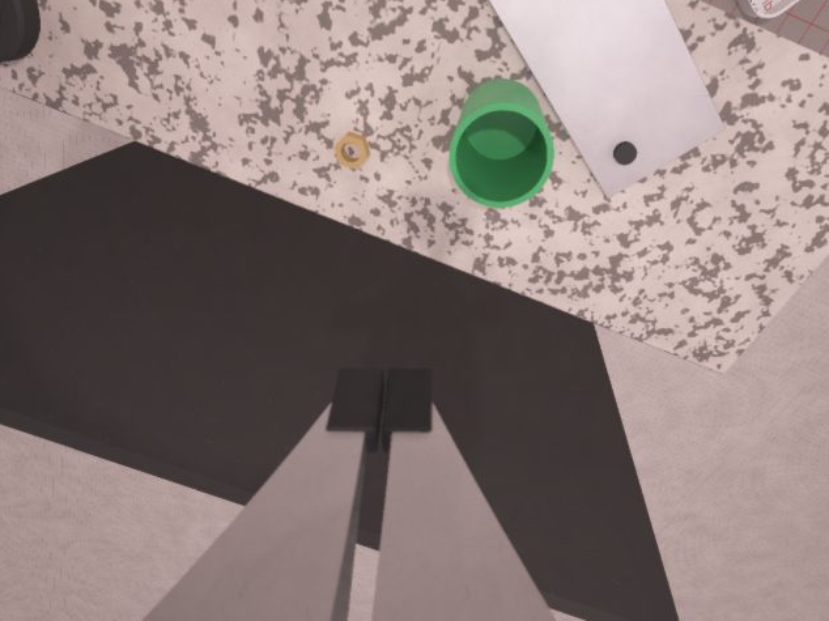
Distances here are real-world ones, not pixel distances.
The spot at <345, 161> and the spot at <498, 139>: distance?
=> About 13.0 cm.
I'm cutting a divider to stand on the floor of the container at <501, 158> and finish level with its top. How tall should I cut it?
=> About 10.7 cm.
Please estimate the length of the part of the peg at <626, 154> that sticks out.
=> About 0.8 cm.
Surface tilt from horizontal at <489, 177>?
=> About 90 deg.
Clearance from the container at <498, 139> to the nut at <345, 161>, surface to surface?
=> About 8.0 cm.
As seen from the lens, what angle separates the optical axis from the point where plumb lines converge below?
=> About 32 deg.
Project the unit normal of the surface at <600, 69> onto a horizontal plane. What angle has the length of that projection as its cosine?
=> About 90 deg.
